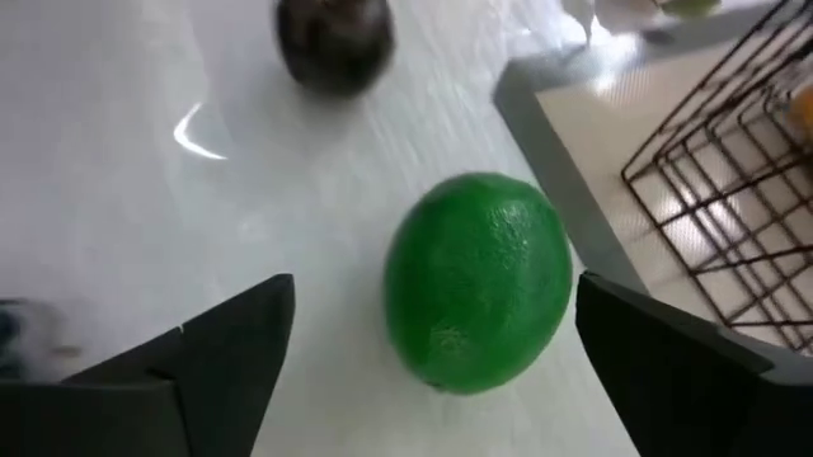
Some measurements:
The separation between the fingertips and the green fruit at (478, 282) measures 0.02 m.
